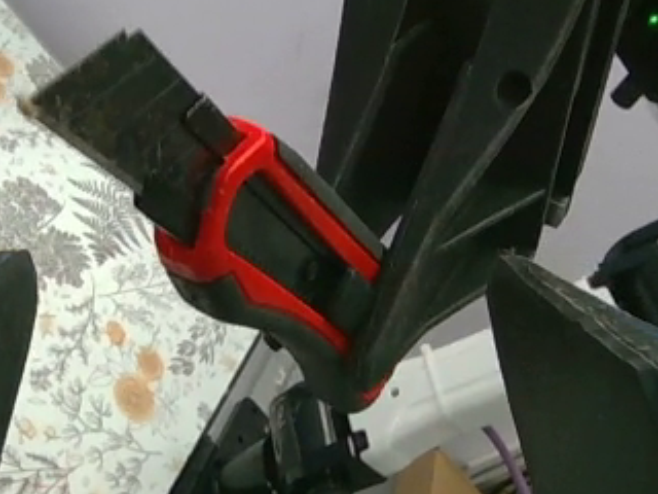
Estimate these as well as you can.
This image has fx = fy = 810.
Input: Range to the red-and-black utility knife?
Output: 5.9 inches
